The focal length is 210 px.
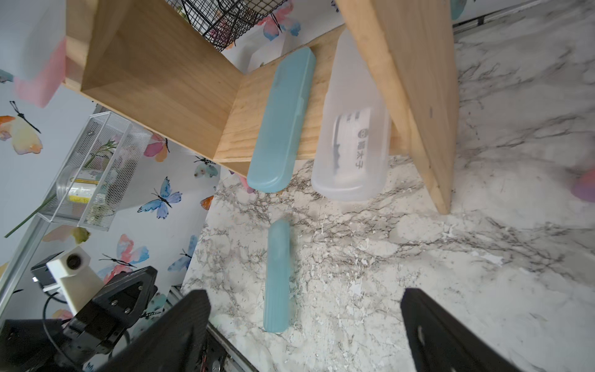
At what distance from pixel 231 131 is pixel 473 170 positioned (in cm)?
43.2

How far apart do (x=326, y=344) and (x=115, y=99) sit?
0.514 meters

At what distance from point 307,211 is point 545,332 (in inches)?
15.24

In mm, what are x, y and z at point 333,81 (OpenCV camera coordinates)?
(43, -119, 257)

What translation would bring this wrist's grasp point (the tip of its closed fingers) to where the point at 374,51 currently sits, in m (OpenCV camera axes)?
(0.040, -0.117, 0.016)

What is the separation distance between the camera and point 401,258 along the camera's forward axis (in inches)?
13.83

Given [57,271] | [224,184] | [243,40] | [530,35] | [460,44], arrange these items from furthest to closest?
[224,184] → [243,40] → [460,44] → [530,35] → [57,271]

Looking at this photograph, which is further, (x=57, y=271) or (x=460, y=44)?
(x=460, y=44)

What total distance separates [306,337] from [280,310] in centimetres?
6.9

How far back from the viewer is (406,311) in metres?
0.091

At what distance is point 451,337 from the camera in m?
0.068

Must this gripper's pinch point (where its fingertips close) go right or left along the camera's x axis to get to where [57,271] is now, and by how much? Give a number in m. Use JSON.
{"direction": "left", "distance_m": 0.315}

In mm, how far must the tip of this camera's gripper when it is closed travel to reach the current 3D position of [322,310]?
358

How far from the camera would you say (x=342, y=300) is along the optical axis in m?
0.386

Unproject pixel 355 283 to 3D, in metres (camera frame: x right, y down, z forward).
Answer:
(0.104, 0.169, 0.383)

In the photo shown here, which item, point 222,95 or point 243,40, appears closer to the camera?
point 222,95

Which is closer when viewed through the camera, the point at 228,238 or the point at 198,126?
the point at 198,126

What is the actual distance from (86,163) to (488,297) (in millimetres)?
896

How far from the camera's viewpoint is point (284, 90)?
32.1cm

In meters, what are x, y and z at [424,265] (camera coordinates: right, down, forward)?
(0.198, 0.118, 0.328)

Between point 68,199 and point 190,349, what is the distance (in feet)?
2.070

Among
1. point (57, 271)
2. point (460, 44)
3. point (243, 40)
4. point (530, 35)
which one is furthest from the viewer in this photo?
point (243, 40)

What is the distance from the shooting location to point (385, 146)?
18.4 cm

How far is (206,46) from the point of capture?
0.413 meters

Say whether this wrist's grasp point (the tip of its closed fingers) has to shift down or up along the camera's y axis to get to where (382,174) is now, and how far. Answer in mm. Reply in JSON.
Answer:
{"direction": "up", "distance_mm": 59}

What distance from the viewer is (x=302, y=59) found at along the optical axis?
322 millimetres

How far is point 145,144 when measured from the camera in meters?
0.575
